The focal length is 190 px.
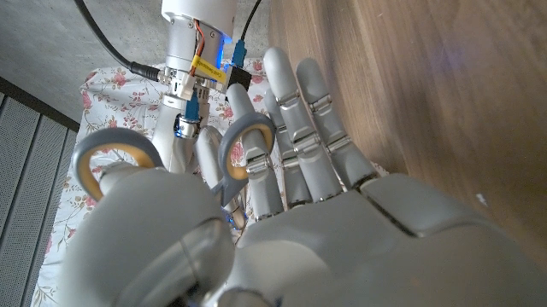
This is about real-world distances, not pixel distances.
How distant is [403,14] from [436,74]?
0.060m

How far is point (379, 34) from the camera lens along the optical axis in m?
0.186

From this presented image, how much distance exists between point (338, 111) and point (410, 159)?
136mm

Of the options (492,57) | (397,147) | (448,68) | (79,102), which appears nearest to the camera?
(492,57)

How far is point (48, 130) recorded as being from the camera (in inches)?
53.30

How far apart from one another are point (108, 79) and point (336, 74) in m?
1.123

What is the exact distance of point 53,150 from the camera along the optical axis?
136.5 cm

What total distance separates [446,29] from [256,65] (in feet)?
3.211

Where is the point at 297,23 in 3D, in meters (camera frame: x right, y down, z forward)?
(0.069, -0.294, 0.450)

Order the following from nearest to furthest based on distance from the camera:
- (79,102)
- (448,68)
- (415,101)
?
(448,68) → (415,101) → (79,102)

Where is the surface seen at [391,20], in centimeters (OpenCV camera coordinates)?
(11.0, -11.3, 17.0)

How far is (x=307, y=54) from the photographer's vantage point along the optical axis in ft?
1.313

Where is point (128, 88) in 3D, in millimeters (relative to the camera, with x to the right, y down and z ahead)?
(-679, -314, 925)

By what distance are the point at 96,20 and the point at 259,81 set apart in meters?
0.780

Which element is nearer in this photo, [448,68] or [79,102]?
[448,68]

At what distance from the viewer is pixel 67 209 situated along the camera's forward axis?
2.329ft

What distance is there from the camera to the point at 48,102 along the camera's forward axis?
4.348ft

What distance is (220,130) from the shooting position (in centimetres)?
86.1

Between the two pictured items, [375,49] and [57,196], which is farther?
[57,196]

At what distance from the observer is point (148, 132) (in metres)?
0.824

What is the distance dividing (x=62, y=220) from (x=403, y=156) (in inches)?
40.84

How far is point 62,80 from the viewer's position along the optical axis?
1164 millimetres

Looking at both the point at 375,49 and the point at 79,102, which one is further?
the point at 79,102
